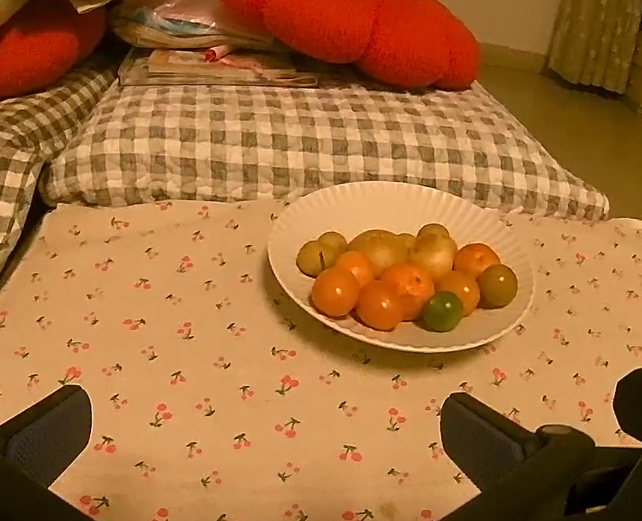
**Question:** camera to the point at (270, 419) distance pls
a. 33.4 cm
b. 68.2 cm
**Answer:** a. 33.4 cm

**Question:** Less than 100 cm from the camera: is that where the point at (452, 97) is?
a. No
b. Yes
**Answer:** b. Yes

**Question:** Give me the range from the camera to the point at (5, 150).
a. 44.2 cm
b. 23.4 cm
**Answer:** a. 44.2 cm

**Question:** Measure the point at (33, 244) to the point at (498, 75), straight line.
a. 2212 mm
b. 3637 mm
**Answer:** a. 2212 mm

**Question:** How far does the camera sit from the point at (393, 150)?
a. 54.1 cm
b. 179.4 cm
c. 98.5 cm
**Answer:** a. 54.1 cm

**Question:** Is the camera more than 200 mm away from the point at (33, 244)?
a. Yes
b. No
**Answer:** a. Yes

